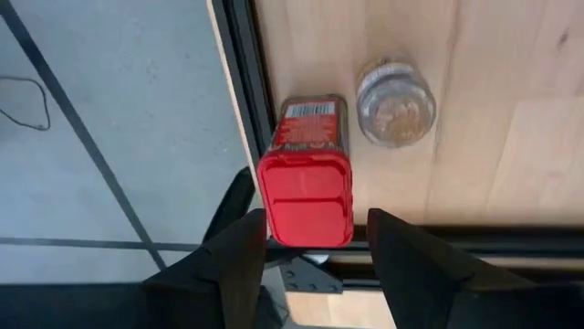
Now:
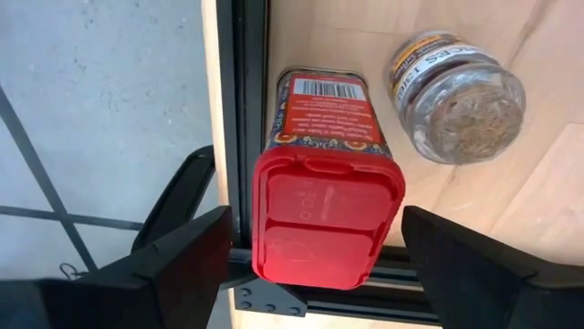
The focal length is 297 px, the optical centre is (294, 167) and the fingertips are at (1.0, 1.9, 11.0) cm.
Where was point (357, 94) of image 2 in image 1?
[329, 110]
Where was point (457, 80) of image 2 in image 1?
[381, 91]
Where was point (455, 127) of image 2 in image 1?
[385, 122]
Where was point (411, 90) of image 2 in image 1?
[359, 101]
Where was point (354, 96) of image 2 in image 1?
[327, 112]
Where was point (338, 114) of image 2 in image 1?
[311, 126]
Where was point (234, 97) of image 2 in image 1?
[252, 128]
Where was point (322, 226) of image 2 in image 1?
[306, 199]
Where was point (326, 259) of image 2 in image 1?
[315, 221]
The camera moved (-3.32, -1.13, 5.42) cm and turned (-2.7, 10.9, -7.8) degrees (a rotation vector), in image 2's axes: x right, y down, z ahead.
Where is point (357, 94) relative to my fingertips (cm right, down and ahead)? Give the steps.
In image 1: (329, 110)
Lens distortion: small
Corrected for the turn = (329, 110) rotated by (2.7, -10.9, 7.8) degrees = (281, 97)
Disparity in x = 281 − 357 = -76 px
Pixels from centre = 281 − 294 = -13 px
Depth = (focal length × move right − pixels from centre × move ahead) ÷ disparity = (297 × (-3.32) − (-13) × 5.42) ÷ (-76) = (-986.04 − (-70.46)) ÷ (-76) = -915.58 ÷ (-76) = 12.0 cm
Right of the camera = (x − centre x) × depth ÷ focal length = (357 − 294) × 12.0 ÷ 297 = 2.5 cm
Down from the camera = (y − centre y) × depth ÷ focal length = (94 − 167) × 12.0 ÷ 297 = -2.9 cm
From the fingertips = (right, down, depth) − fingertips = (2.5, -2.9, 12.0) − (1.0, 1.9, 11.0) = (1.5, -4.8, 1.0) cm
Between the fingers? no
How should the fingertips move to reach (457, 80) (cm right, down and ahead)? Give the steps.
In image 1: (381, 91)
Lens distortion: small
Corrected for the turn = (381, 91) rotated by (2.7, -10.9, 7.8) degrees = (333, 88)
Disparity in x = 333 − 457 = -124 px
Pixels from centre = 333 − 294 = 39 px
Depth = (focal length × move right − pixels from centre × move ahead) ÷ disparity = (297 × (-3.32) − 39 × 5.42) ÷ (-124) = (-986.04 − 211.38) ÷ (-124) = -1197.42 ÷ (-124) = 9.7 cm
Right of the camera = (x − centre x) × depth ÷ focal length = (457 − 294) × 9.7 ÷ 297 = 5.3 cm
Down from the camera = (y − centre y) × depth ÷ focal length = (80 − 167) × 9.7 ÷ 297 = -2.8 cm
From the fingertips = (right, down, depth) − fingertips = (5.3, -2.8, 9.7) − (1.0, 1.9, 11.0) = (4.3, -4.7, -1.3) cm
Between the fingers? no
